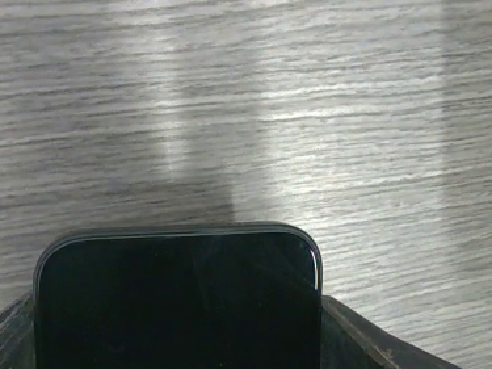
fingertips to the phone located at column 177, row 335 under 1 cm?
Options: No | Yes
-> No
